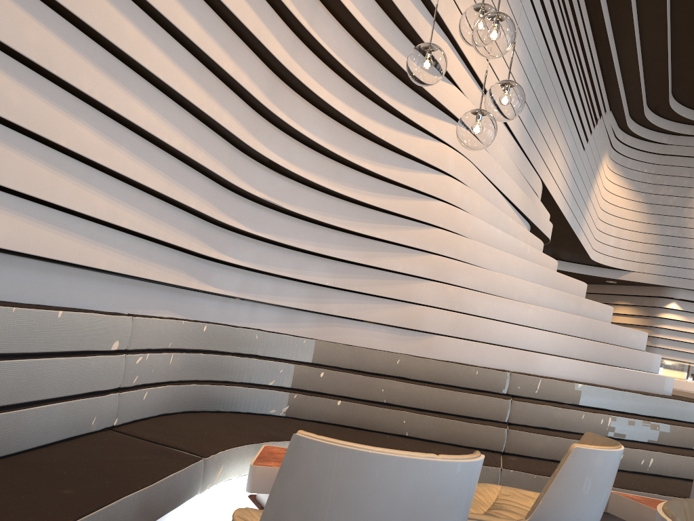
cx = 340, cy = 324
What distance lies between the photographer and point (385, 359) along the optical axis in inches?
160

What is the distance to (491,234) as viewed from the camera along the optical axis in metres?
4.58

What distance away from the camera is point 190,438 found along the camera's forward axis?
2.85 meters

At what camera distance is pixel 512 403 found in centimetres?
411

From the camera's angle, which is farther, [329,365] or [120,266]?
[329,365]

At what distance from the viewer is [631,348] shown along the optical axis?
5.27 meters

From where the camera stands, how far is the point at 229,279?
11.4ft

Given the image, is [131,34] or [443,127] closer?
[131,34]

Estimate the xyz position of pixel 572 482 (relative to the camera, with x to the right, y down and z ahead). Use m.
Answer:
(0.84, 0.57, 2.17)

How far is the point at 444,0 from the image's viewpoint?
11.4ft

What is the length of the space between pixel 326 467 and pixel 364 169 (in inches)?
101

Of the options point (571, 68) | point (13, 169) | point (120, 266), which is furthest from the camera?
point (571, 68)

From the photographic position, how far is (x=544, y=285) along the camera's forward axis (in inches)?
198

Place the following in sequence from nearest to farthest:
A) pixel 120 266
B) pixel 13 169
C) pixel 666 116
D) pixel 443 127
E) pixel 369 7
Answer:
1. pixel 13 169
2. pixel 120 266
3. pixel 369 7
4. pixel 443 127
5. pixel 666 116

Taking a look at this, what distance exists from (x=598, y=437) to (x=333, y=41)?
7.37 ft

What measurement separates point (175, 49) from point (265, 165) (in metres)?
1.03

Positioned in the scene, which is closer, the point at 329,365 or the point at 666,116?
the point at 329,365

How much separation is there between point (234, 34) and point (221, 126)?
0.38 metres

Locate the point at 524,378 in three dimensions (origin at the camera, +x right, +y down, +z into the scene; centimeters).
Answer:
(133, 39, 430)

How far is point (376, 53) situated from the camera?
3283 millimetres

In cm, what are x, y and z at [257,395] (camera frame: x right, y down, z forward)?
(-52, 44, 376)

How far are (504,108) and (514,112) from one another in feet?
0.16

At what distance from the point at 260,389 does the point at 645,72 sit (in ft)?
28.0
